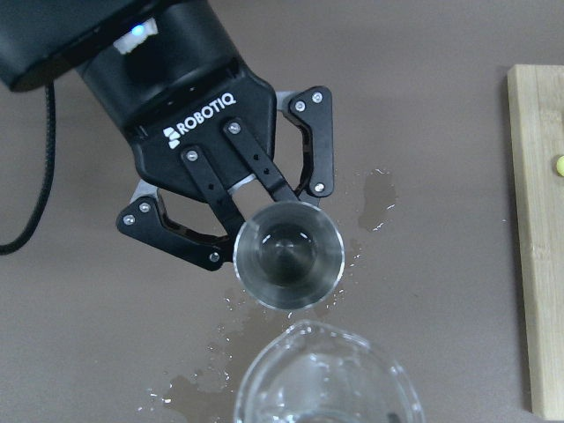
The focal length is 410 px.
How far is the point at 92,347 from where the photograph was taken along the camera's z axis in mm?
371

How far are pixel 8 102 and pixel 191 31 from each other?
328 millimetres

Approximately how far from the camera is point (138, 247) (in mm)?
386

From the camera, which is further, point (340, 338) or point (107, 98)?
point (340, 338)

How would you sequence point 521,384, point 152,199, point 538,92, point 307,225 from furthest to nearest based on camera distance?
point 538,92
point 521,384
point 152,199
point 307,225

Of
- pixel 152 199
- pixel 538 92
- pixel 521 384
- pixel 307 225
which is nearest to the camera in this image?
pixel 307 225

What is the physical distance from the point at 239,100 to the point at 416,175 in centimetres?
24.4

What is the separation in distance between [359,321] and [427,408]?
0.315 feet

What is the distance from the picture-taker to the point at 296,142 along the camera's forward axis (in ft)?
1.33

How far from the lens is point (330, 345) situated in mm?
373

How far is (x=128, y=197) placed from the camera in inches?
15.53

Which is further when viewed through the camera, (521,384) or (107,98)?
(521,384)

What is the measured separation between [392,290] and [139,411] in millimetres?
253

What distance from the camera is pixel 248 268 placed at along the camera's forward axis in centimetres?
18.2

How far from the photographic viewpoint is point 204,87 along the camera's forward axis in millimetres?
199

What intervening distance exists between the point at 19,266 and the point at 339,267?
344mm

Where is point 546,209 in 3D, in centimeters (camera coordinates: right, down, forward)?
(24.4, -0.1, 37.6)

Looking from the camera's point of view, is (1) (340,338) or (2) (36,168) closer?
(1) (340,338)

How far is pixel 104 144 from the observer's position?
40.4 centimetres

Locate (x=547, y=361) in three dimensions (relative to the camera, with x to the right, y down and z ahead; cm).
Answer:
(23.1, 13.2, 35.3)

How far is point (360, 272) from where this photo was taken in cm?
38.3

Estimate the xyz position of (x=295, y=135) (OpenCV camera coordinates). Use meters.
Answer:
(0.013, -0.075, 0.406)

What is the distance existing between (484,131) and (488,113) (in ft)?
0.07
